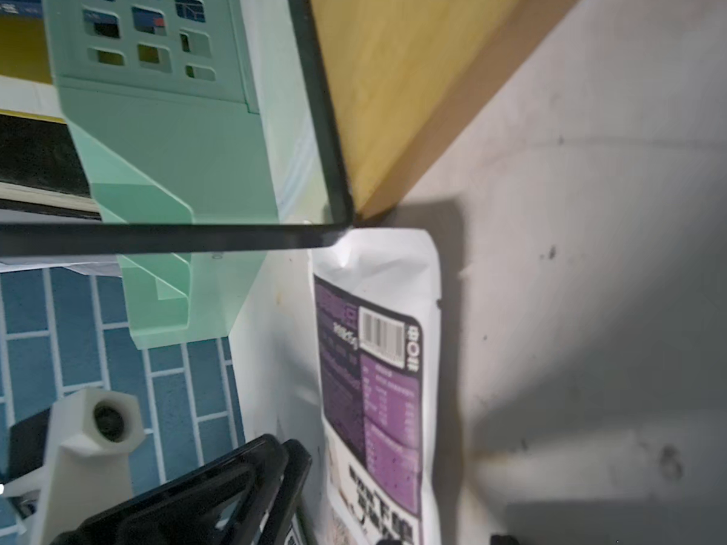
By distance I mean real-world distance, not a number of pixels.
The segment joining the point at (619, 347) and the point at (578, 56) has a length of 1.8 inches.
The depth of the point at (580, 456) is 2.7 inches.
The front-to-back separation from the point at (619, 347) back to the point at (492, 426) is 1.1 inches.
The point at (497, 236) and the point at (466, 143) are 0.9 inches apart.
